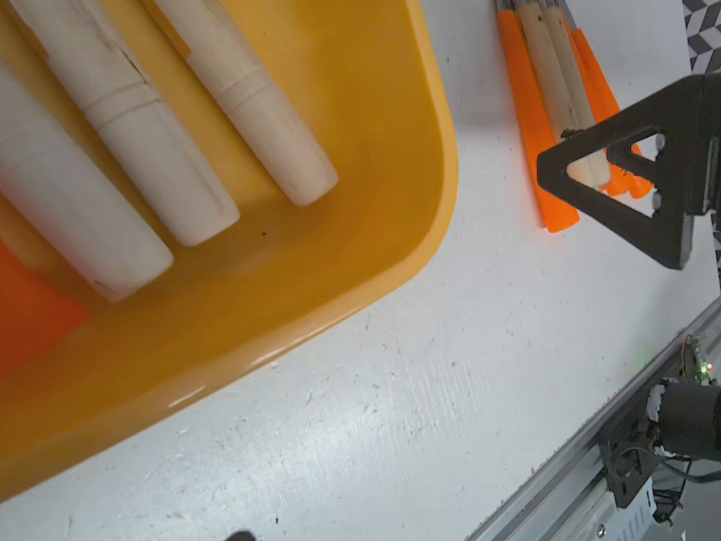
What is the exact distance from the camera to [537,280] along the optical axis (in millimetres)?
331

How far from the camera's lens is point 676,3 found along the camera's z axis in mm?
482

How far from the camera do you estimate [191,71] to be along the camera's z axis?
200mm

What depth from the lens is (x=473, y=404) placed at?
0.293m

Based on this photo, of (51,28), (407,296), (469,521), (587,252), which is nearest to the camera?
(51,28)

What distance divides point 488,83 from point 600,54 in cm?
15.9

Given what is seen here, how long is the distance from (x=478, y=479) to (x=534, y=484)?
5.8cm

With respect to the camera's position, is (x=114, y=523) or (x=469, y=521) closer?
(x=114, y=523)

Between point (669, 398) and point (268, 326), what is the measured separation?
39.7 centimetres

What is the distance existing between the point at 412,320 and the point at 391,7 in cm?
15.0

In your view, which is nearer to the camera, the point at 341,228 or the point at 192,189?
the point at 192,189

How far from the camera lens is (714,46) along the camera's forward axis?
1.675 ft

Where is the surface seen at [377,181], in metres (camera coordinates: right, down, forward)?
(0.010, -0.037, 0.210)

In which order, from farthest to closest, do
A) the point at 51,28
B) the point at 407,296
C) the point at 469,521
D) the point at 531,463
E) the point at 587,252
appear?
1. the point at 587,252
2. the point at 531,463
3. the point at 469,521
4. the point at 407,296
5. the point at 51,28

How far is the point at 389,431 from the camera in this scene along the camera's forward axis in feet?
0.847

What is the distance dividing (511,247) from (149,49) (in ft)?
0.752

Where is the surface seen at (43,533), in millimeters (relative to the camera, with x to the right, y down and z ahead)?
(-102, 82, 181)

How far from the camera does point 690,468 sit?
43.3 centimetres

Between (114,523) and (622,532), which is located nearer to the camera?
(114,523)

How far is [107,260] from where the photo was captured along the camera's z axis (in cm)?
16.7

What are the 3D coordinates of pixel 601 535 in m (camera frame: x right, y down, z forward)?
(0.203, 0.209, 0.362)

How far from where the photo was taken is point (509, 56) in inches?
12.47

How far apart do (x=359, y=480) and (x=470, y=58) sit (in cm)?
25.1
